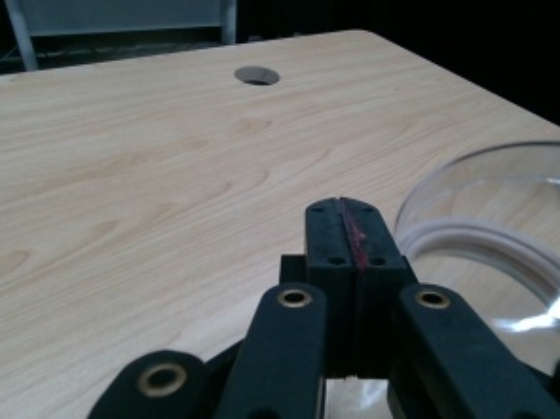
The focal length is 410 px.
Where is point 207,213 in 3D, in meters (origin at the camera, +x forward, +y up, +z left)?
(0.281, -0.003, 0.048)

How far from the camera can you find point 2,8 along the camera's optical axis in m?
1.325

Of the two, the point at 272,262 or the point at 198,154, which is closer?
the point at 272,262

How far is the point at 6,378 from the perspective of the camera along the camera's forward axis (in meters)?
0.188

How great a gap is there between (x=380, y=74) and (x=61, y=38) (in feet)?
4.483

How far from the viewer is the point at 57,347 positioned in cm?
20.0

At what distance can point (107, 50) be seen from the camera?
60.64 inches

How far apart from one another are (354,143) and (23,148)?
26.2cm

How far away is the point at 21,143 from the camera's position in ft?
1.034

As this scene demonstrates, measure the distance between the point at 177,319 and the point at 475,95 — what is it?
1.429ft

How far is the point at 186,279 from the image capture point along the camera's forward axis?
0.238 meters

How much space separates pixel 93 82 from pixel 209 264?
9.91 inches

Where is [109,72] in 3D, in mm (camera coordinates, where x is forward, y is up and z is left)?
(415, 135, 169)

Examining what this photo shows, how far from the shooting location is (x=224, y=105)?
1.290 feet

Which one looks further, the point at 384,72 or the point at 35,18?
the point at 35,18

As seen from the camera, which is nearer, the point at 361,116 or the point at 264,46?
the point at 361,116

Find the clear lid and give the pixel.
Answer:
(559, 237)

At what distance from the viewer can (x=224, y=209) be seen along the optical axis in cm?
28.4
